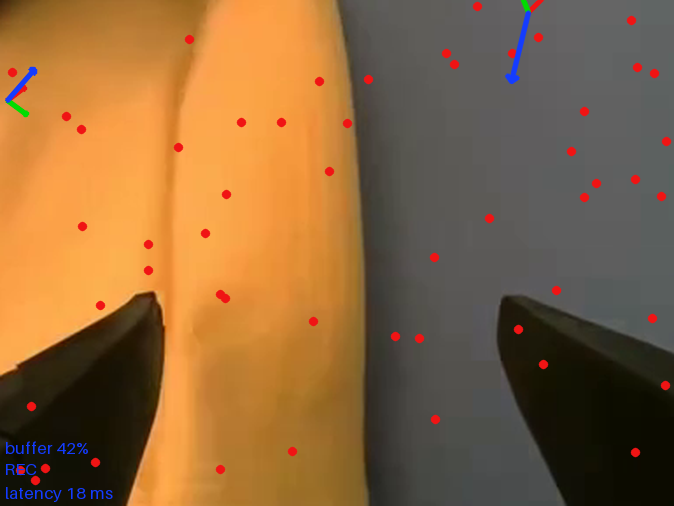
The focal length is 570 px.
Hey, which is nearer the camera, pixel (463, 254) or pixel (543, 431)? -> pixel (543, 431)
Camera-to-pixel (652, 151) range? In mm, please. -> 153 mm
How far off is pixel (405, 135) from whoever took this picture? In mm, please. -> 172 mm
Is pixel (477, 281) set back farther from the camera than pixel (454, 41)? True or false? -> false
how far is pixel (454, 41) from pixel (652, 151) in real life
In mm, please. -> 65 mm
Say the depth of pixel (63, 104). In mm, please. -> 181 mm
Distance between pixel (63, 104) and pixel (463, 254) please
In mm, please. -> 137 mm
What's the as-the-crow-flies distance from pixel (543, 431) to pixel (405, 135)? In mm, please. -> 100 mm
